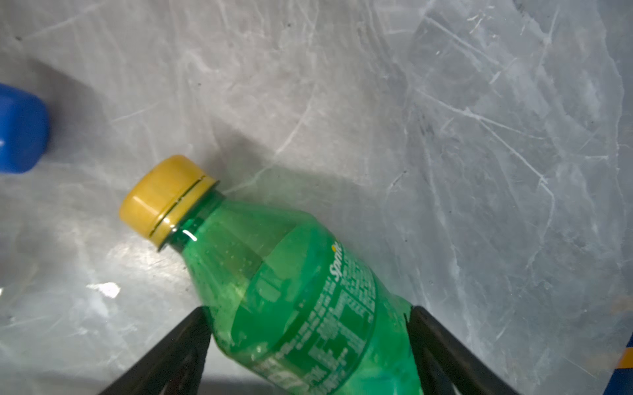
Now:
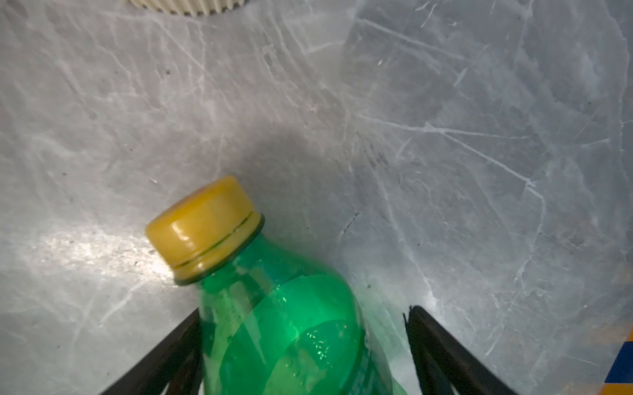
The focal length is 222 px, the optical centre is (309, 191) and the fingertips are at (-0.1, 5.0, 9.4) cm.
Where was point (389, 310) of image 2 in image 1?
[419, 268]
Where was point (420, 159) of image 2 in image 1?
[459, 137]
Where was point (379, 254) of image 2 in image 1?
[418, 212]
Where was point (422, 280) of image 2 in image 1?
[449, 246]
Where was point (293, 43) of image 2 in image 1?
[379, 24]
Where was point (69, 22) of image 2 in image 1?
out of view
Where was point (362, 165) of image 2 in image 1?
[414, 131]
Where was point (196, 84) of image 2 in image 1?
[306, 38]
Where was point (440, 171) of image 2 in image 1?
[473, 151]
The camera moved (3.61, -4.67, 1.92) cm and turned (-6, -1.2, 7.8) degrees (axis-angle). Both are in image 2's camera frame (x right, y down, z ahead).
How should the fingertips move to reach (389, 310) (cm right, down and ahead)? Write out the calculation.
In image 1: (419, 268)
Lens distortion: small
With the camera's turn undone = (419, 268) rotated by (6, 1.2, -7.8) degrees = (430, 228)
Parallax in y = 228 - 310 = -82 px
Pixels from centre = 228 - 191 = 37 px
Depth = (focal length * move down - pixels from centre * move ahead) / parallax = (222 * (-4.67) - 37 * 1.92) / (-82) = (-1036.74 - 71.04) / (-82) = -1107.78 / (-82) = 13.5 cm
Right of the camera: about 4.9 cm
Down from the camera: about 6.8 cm
From the fingertips = (right, down, depth) - fingertips = (4.9, 6.8, 13.5) - (-0.1, 5.0, 9.4) = (5.0, 1.8, 4.1) cm
Between the fingers? no
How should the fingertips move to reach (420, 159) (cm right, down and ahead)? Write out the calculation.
In image 1: (459, 137)
Lens distortion: small
With the camera's turn undone = (459, 137) rotated by (6, 1.2, -7.8) degrees = (461, 89)
Parallax in y = 89 - 159 = -70 px
Pixels from centre = 89 - 191 = -102 px
Depth = (focal length * move down - pixels from centre * move ahead) / parallax = (222 * (-4.67) - (-102) * 1.92) / (-70) = (-1036.74 - (-195.84)) / (-70) = -840.9 / (-70) = 12.0 cm
Right of the camera: about 6.0 cm
Down from the camera: about -1.6 cm
From the fingertips = (right, down, depth) - fingertips = (6.0, -1.6, 12.0) - (-0.1, 5.0, 9.4) = (6.1, -6.6, 2.6) cm
Between the fingers? no
